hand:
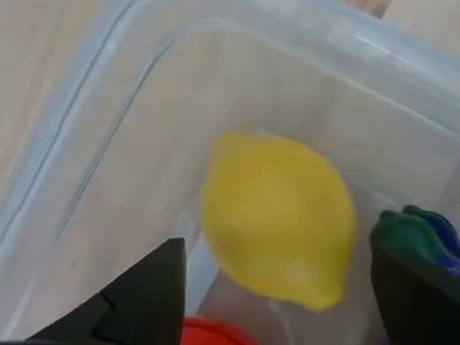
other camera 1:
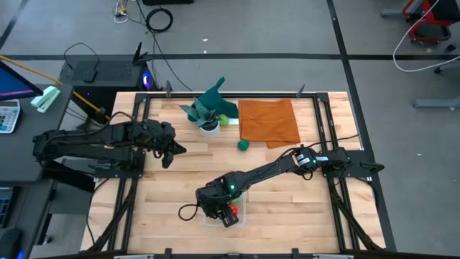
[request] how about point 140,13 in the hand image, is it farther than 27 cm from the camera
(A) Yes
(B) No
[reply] (B)
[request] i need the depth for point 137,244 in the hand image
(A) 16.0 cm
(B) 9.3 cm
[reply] (A)
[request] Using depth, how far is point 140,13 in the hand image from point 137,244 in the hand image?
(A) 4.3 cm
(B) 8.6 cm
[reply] (B)
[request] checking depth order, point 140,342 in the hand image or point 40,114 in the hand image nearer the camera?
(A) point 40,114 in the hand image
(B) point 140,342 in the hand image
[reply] (B)
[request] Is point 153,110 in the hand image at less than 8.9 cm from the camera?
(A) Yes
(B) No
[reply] (B)
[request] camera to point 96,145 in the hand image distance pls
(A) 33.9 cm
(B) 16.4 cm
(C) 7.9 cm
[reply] (B)
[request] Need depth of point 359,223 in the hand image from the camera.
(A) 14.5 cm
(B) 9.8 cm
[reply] (A)
